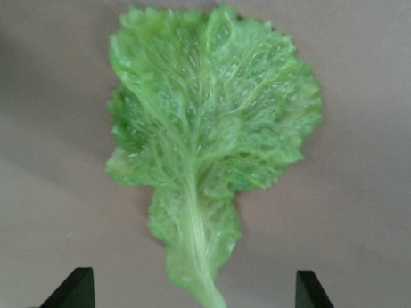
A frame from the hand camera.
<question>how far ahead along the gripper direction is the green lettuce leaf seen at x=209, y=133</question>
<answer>2.3 cm</answer>
